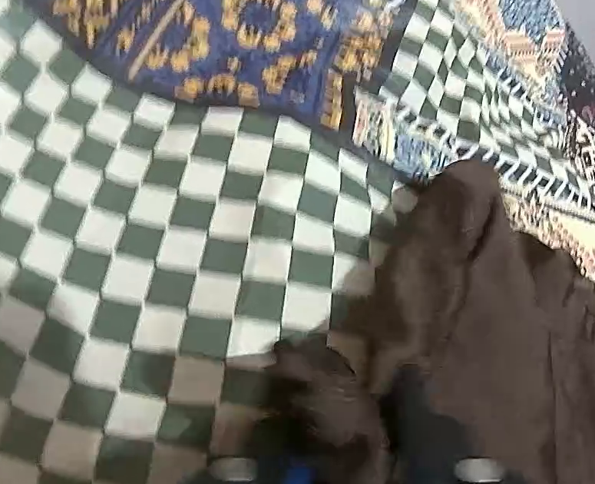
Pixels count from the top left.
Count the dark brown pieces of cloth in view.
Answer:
There is one dark brown piece of cloth.
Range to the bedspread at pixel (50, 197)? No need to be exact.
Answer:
Approximately 15 cm
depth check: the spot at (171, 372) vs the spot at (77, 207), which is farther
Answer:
The spot at (77, 207)
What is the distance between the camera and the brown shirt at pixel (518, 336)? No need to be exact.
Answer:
Approximately 15 cm
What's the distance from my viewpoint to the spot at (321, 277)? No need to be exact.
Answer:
Approximately 16 cm
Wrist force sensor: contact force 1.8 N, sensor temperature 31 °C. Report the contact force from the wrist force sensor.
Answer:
1.8 N
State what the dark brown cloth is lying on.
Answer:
The dark brown cloth is lying on a patterned fabric with green and white checks.
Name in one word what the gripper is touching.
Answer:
Cloth
